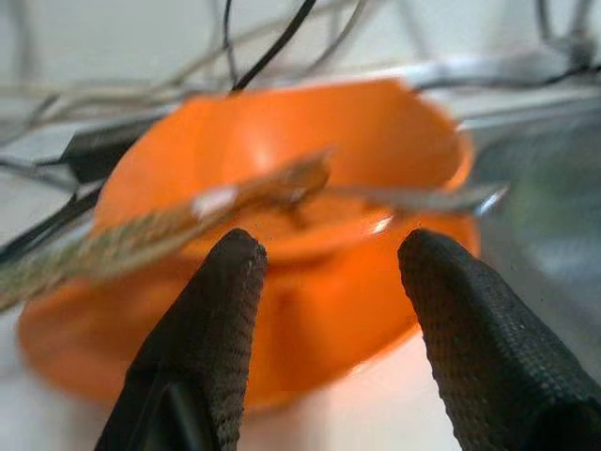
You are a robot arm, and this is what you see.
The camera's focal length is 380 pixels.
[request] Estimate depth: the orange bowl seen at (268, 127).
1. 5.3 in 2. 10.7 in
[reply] 2.
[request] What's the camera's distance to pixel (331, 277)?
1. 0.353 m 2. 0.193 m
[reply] 2.
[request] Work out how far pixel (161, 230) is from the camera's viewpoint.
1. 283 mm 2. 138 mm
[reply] 2.
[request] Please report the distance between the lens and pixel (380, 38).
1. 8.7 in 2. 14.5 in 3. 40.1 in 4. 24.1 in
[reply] 2.
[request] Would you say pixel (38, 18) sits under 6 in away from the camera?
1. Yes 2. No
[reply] 2.
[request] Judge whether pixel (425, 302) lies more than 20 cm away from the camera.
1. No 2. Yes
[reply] 1.
